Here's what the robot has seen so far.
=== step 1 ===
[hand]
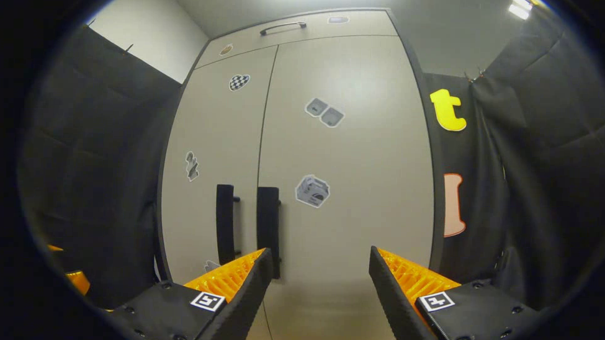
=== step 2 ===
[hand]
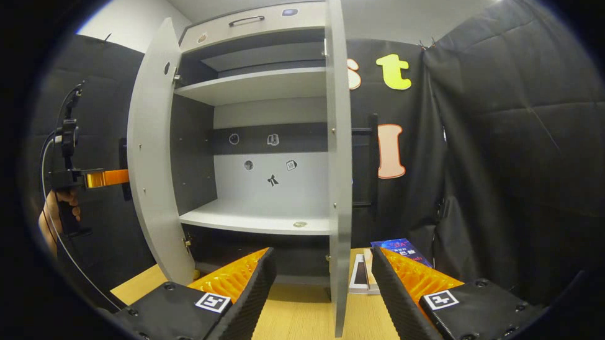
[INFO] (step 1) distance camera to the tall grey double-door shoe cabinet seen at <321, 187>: 25 centimetres
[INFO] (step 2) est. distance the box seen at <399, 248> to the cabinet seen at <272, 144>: 67 centimetres
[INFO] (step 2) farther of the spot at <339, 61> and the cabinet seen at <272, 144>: The cabinet seen at <272, 144>
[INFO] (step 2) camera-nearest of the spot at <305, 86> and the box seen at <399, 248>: The spot at <305, 86>
